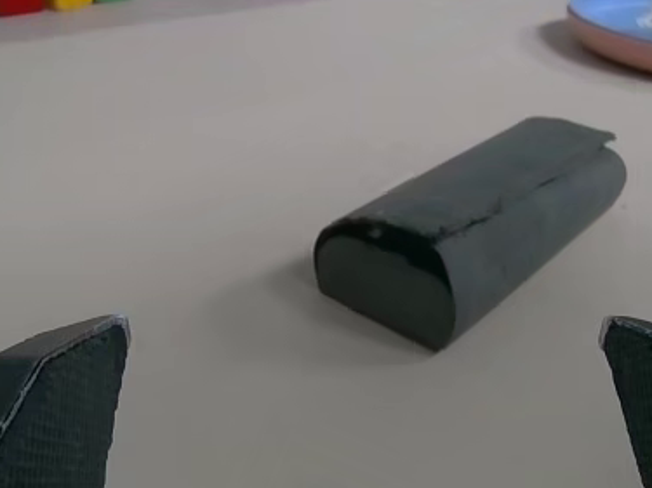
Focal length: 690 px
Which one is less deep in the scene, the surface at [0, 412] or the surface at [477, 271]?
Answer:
surface at [0, 412]
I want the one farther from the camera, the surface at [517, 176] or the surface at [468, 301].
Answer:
surface at [517, 176]
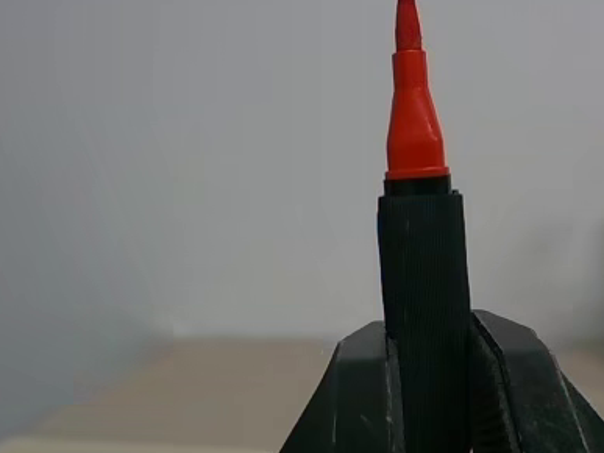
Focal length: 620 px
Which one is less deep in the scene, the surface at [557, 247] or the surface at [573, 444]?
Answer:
surface at [573, 444]
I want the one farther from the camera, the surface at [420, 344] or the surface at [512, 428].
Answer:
surface at [420, 344]
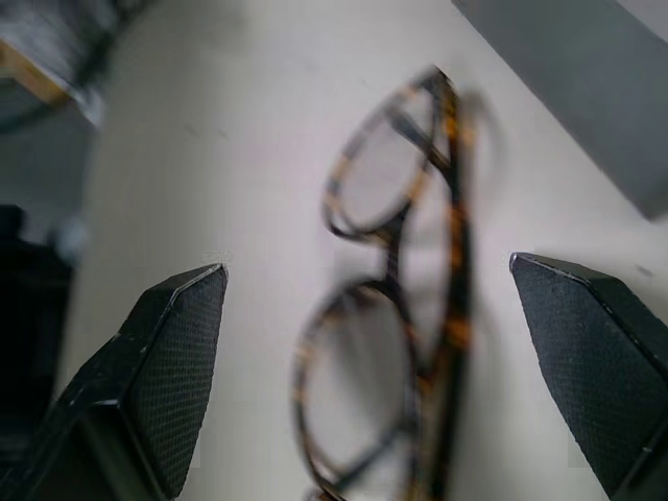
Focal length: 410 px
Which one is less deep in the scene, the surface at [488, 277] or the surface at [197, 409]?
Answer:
surface at [197, 409]
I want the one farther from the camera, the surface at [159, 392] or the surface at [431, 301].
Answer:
surface at [431, 301]
